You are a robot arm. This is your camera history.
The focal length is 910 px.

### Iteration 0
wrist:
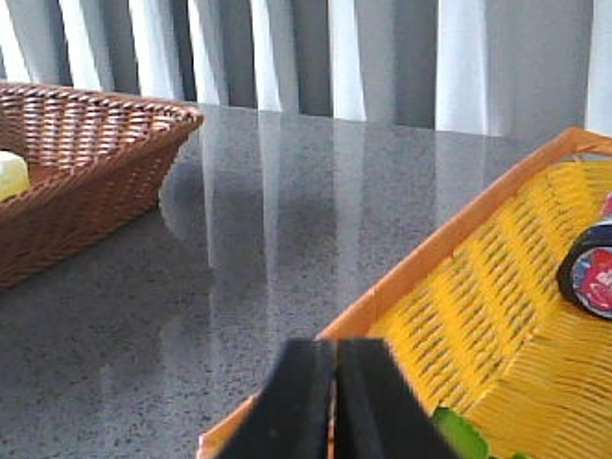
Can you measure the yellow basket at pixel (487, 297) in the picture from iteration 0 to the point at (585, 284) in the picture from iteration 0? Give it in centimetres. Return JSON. {"answer_cm": 6.4}

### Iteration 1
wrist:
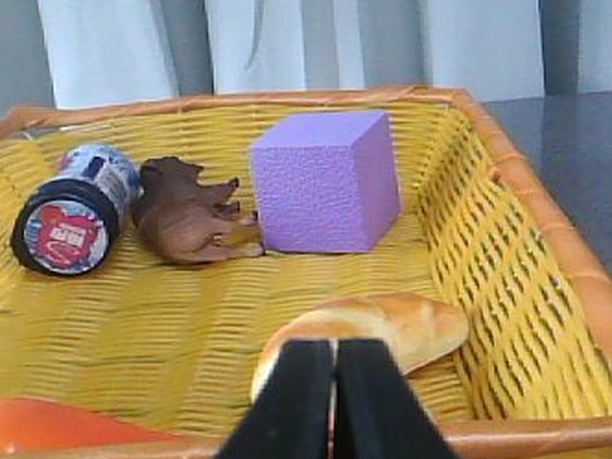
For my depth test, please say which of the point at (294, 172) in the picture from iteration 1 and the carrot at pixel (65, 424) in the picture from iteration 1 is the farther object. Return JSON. {"answer": "point at (294, 172) in the picture from iteration 1"}
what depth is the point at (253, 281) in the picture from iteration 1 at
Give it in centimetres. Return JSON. {"answer_cm": 45.3}
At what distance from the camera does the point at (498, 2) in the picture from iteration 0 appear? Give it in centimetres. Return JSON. {"answer_cm": 76.6}
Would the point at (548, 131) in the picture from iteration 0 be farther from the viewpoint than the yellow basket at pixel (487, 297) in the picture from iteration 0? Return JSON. {"answer": true}
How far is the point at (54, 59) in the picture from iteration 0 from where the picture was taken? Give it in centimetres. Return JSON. {"answer_cm": 109.8}
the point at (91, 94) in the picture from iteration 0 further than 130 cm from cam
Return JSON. {"answer": false}
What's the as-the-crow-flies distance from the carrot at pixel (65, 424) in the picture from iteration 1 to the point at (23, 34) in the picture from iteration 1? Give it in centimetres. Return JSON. {"answer_cm": 57.7}
